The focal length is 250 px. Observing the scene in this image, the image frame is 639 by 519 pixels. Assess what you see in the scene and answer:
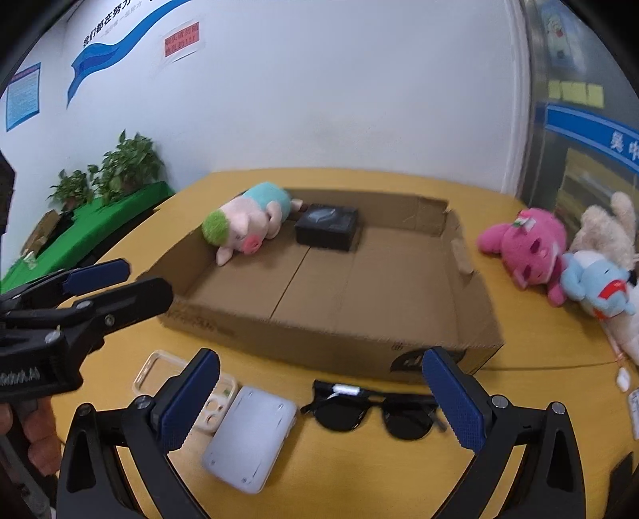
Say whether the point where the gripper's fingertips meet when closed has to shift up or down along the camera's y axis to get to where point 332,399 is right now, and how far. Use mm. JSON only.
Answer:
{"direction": "down", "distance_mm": 89}

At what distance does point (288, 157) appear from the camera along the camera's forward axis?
0.912 metres

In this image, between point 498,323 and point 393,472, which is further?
point 498,323

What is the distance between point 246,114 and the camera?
0.815 metres

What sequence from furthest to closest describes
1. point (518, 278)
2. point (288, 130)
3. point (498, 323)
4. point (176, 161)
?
point (176, 161) → point (288, 130) → point (518, 278) → point (498, 323)

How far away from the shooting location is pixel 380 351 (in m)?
0.209

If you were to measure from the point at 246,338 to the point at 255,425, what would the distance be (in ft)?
0.320

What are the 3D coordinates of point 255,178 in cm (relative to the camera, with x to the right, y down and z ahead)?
(-24.2, -37.3, 85.5)

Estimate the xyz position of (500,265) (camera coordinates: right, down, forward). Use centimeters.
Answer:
(36.5, -2.3, 39.7)

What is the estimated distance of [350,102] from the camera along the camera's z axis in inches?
28.16

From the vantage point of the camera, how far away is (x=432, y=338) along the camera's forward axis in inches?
11.27

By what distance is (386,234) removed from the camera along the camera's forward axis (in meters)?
0.480

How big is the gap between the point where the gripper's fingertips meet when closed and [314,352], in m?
0.117

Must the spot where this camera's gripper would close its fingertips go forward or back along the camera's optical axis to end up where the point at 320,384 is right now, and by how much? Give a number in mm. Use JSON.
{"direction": "forward", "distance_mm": 108}

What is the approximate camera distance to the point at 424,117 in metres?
0.682

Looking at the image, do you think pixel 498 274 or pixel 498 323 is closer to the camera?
pixel 498 323

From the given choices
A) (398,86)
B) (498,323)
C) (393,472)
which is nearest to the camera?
(393,472)

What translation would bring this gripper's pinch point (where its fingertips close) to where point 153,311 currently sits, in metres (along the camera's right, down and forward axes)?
(-0.081, -0.020, -0.032)

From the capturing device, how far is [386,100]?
2.226ft

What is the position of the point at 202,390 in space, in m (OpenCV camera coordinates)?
(-0.049, 0.047, 0.086)

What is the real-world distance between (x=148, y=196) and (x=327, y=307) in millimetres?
1236

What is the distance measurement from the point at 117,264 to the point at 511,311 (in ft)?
1.651

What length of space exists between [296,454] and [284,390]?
7.6cm

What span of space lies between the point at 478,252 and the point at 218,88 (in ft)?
3.652

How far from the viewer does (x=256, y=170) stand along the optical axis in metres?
0.963

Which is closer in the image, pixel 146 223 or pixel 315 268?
pixel 315 268

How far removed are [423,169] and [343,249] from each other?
2.070 feet
